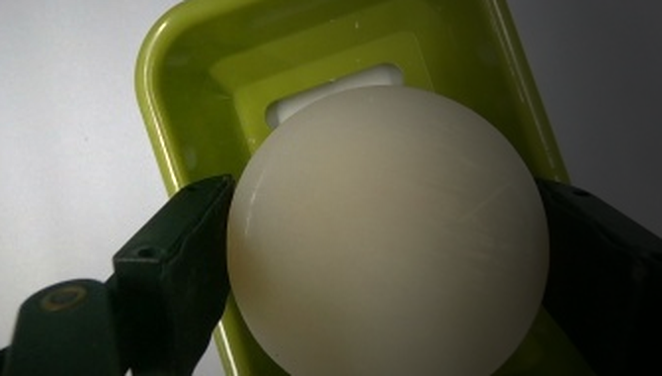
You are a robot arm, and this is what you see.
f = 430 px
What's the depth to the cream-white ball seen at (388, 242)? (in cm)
About 7.4 centimeters
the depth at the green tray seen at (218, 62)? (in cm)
About 12.0 centimeters
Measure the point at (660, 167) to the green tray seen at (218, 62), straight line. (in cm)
About 14.1 centimeters
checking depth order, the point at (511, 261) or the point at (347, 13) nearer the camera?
The point at (511, 261)
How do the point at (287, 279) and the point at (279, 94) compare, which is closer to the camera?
The point at (287, 279)
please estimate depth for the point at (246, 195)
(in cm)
About 7.8 centimeters
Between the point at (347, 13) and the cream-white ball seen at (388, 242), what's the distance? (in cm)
About 7.4 centimeters
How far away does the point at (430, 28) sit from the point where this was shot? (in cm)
About 12.2 centimeters
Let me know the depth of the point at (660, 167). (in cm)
About 13.4 centimeters
